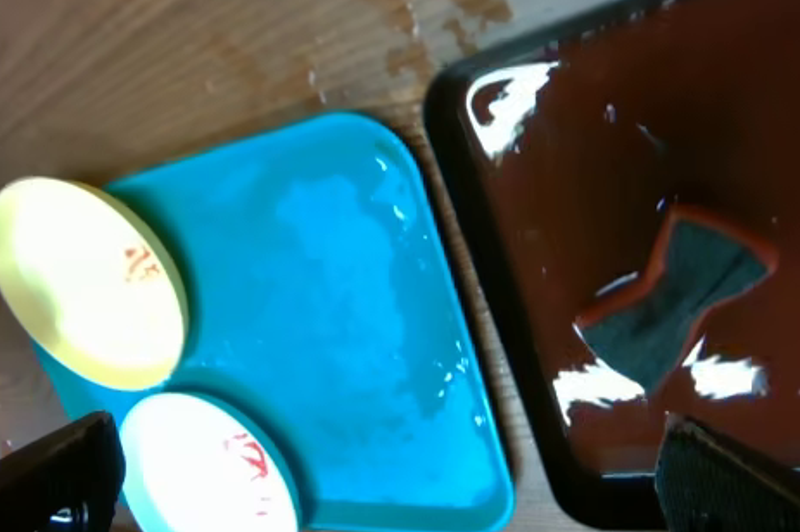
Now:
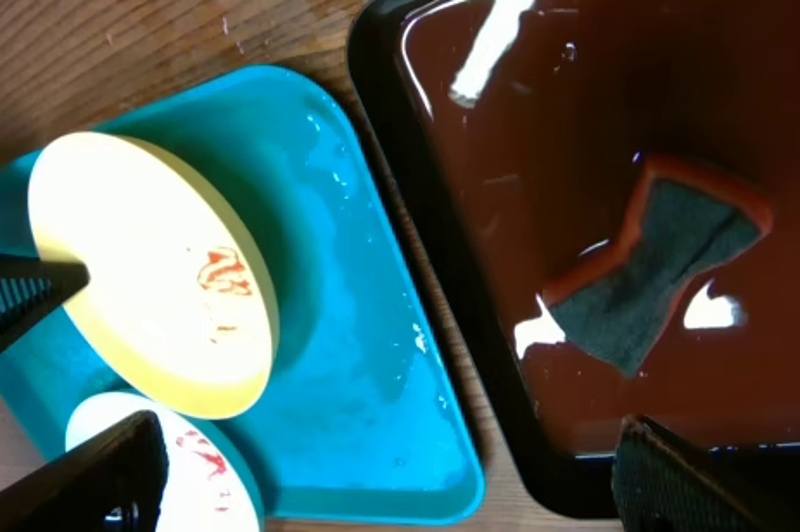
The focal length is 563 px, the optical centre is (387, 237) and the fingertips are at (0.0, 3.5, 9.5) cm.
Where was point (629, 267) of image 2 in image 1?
[654, 297]
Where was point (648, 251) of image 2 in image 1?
[671, 283]
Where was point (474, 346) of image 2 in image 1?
[515, 366]
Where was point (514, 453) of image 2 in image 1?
[546, 467]
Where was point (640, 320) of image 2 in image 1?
[662, 344]
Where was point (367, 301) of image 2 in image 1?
[415, 321]
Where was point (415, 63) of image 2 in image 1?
[477, 117]
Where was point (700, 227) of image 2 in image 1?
[715, 263]
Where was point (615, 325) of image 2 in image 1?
[640, 349]
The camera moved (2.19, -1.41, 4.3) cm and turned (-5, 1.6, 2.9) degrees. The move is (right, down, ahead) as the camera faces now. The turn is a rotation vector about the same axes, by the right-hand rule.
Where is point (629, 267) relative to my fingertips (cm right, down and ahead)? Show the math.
Match in image 1: (654, 297)
Lens distortion: small
Corrected for the turn = (654, 297) rotated by (5, -1.6, -2.9) degrees = (635, 234)
Disparity in y = 234 − 267 = -33 px
Pixels from centre = 234 − 237 = -3 px
Depth = (focal length × move down − pixels from centre × move ahead) ÷ disparity = (563 × (-1.41) − (-3) × 4.3) ÷ (-33) = (-793.83 − (-12.9)) ÷ (-33) = -780.93 ÷ (-33) = 23.7 cm
Right of the camera = (x − centre x) × depth ÷ focal length = (629 − 387) × 23.7 ÷ 563 = 10.2 cm
Down from the camera = (y − centre y) × depth ÷ focal length = (267 − 237) × 23.7 ÷ 563 = 1.3 cm
Offset = (right, down, depth) − fingertips = (10.2, 1.3, 23.7) − (0.0, 3.5, 9.5) = (10.2, -2.2, 14.2) cm
Is that point where the fingertips would close? no
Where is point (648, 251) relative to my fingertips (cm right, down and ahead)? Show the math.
Match in image 1: (671, 283)
Lens distortion: small
Corrected for the turn = (671, 283) rotated by (5, -1.6, -2.9) degrees = (652, 220)
Disparity in y = 220 − 251 = -31 px
Pixels from centre = 220 − 237 = -17 px
Depth = (focal length × move down − pixels from centre × move ahead) ÷ disparity = (563 × (-1.41) − (-17) × 4.3) ÷ (-31) = (-793.83 − (-73.1)) ÷ (-31) = -720.73 ÷ (-31) = 23.2 cm
Right of the camera = (x − centre x) × depth ÷ focal length = (648 − 387) × 23.2 ÷ 563 = 10.8 cm
Down from the camera = (y − centre y) × depth ÷ focal length = (251 − 237) × 23.2 ÷ 563 = 0.6 cm
Offset = (right, down, depth) − fingertips = (10.8, 0.6, 23.2) − (0.0, 3.5, 9.5) = (10.8, -2.9, 13.7) cm
Is that point where the fingertips would close? no
